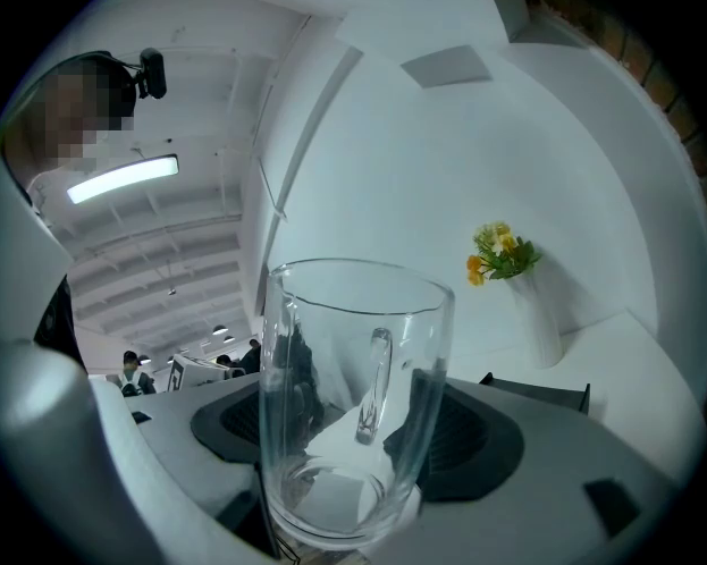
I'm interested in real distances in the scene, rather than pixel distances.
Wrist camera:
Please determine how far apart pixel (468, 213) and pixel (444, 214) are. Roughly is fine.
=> 74 mm
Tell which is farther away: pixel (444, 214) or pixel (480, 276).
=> pixel (444, 214)
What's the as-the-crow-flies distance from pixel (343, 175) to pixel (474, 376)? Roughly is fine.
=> 1012 mm
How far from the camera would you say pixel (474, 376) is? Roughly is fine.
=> 482 mm
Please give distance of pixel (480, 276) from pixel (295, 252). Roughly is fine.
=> 1297 mm
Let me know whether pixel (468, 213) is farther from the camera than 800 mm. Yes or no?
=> no
